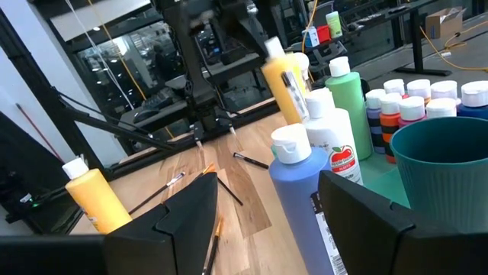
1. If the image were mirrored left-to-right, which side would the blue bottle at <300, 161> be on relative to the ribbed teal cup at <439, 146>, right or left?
Right.
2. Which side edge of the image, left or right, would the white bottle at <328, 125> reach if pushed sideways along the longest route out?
Left.
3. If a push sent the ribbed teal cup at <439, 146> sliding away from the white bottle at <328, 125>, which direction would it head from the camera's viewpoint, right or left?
Right.
